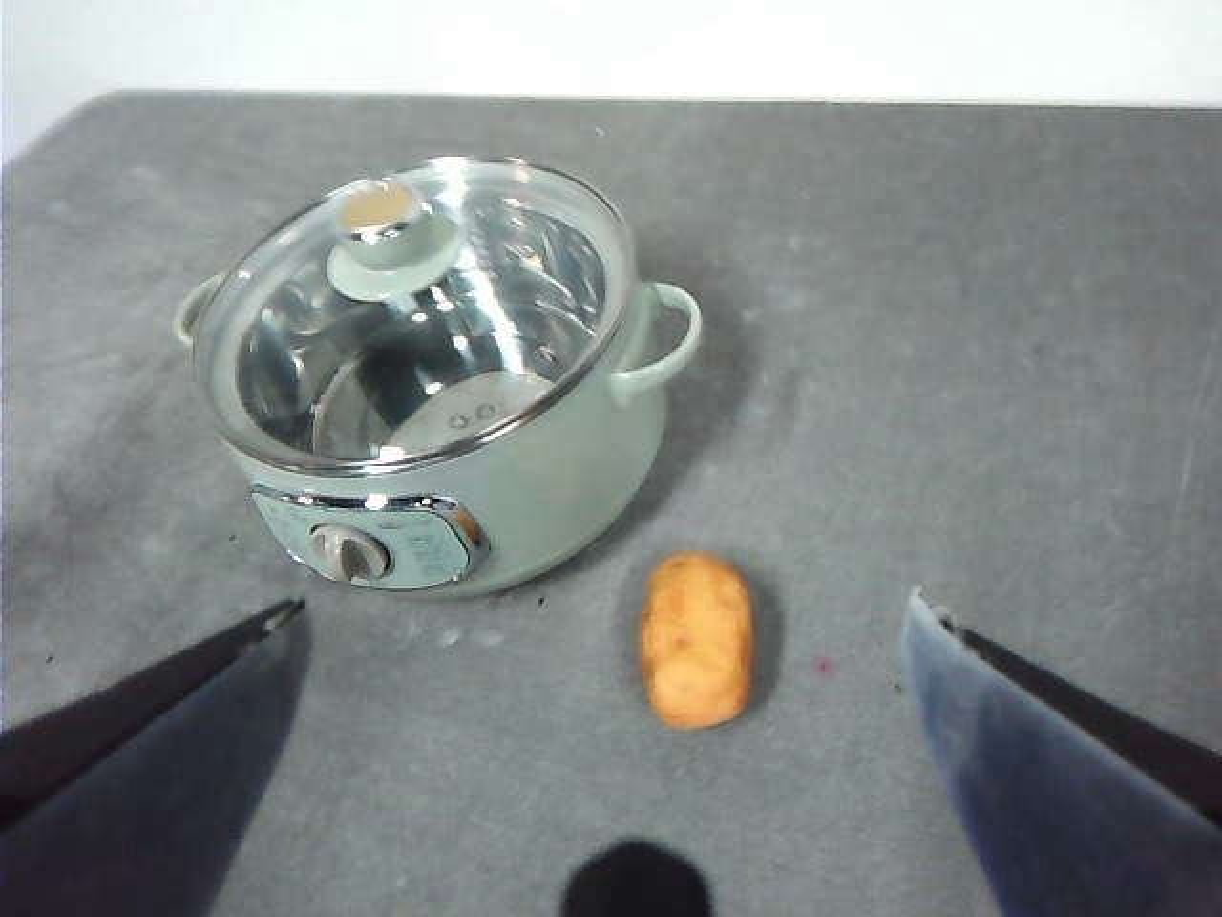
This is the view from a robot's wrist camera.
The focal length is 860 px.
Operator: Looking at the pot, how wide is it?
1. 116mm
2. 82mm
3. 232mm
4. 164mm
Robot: 3
